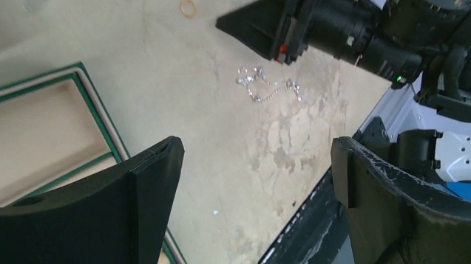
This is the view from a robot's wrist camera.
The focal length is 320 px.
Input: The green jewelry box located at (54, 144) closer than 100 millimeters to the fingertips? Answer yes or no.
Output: No.
